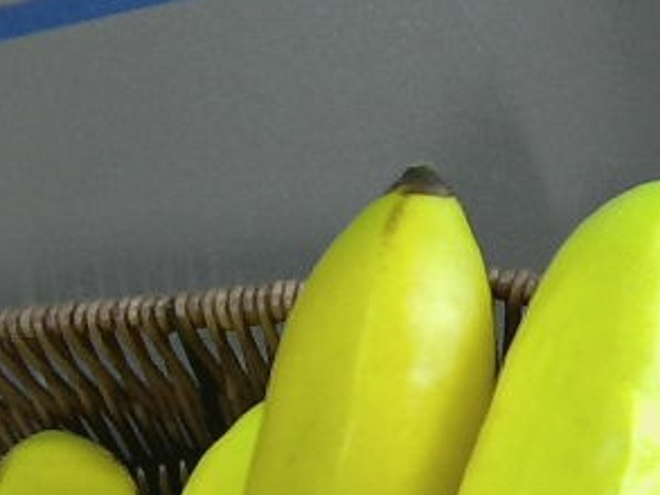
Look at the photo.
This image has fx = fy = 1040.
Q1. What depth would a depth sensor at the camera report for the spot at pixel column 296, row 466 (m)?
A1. It's 0.165 metres away.

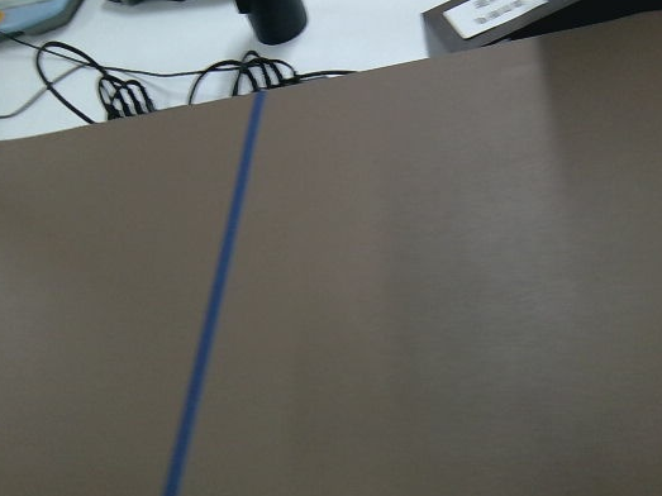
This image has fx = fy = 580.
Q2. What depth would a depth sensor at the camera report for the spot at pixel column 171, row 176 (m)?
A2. It's 0.497 metres away.

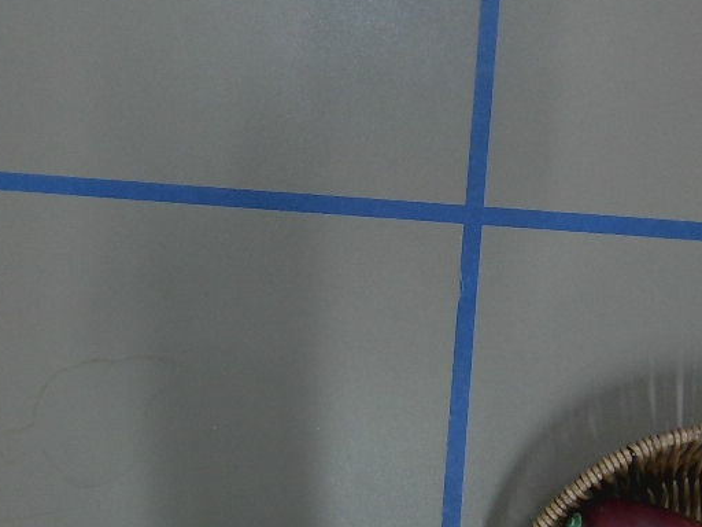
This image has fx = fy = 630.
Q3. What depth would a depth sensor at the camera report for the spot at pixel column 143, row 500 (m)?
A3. It's 0.347 metres away.

